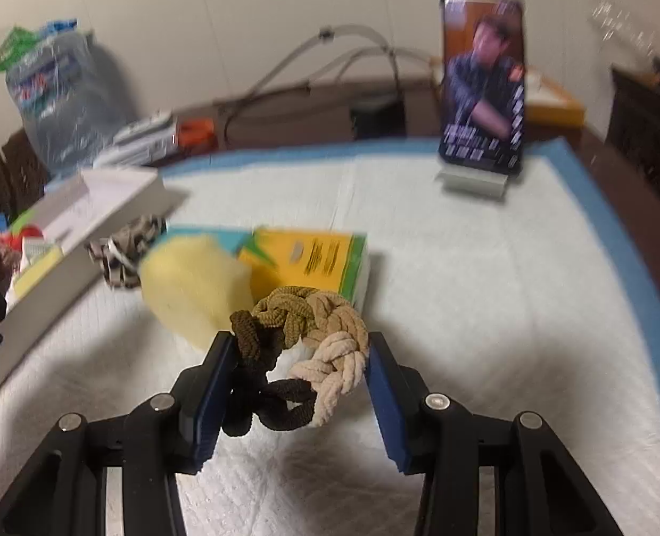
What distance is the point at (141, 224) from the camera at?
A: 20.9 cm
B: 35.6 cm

A

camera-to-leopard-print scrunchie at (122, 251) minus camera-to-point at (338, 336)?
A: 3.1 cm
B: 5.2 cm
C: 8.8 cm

C

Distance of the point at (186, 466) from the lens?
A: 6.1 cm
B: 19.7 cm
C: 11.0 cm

A

